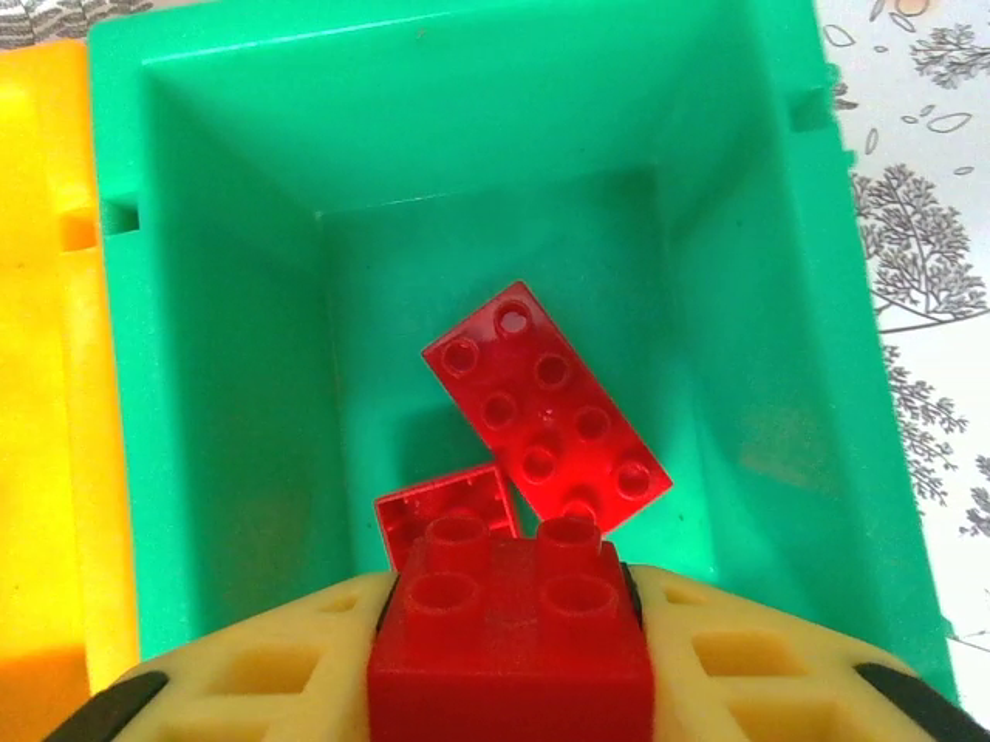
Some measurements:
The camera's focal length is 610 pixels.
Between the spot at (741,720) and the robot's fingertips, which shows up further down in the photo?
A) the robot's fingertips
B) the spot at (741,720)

B) the spot at (741,720)

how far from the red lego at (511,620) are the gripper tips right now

2.3 centimetres

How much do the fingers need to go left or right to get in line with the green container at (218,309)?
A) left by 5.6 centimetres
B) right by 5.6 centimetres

A) left by 5.6 centimetres

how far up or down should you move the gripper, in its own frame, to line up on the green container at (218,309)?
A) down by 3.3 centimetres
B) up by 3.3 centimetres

B) up by 3.3 centimetres

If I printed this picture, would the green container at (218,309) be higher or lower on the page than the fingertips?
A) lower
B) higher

B) higher

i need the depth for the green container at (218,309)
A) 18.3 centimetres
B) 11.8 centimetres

B) 11.8 centimetres

